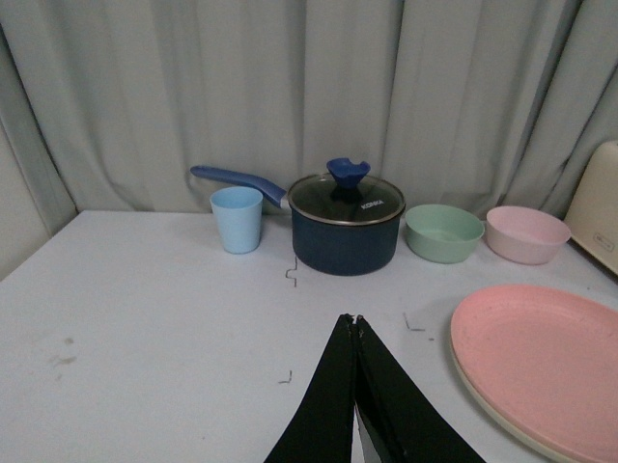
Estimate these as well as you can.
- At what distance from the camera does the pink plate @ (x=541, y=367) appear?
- 39.6 centimeters, roughly.
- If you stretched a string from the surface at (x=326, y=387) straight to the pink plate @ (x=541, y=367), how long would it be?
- Looks like 41.5 centimeters.
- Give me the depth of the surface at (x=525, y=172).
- I'd say 61.9 centimeters.
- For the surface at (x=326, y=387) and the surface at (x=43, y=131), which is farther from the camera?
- I think the surface at (x=43, y=131).
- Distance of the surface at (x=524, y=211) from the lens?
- 64.3 centimeters, roughly.
